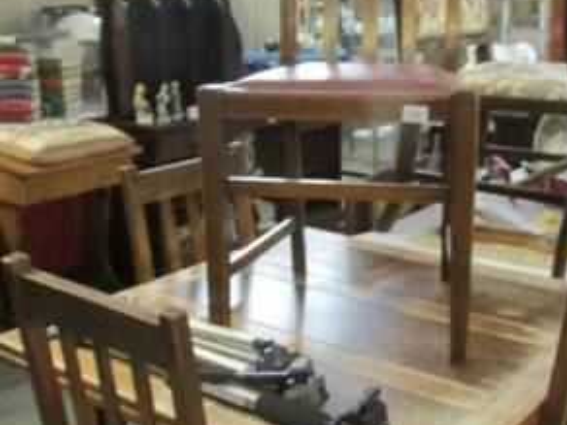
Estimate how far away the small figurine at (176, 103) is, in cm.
369.7
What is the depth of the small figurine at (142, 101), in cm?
359.0
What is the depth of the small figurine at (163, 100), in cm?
363.3
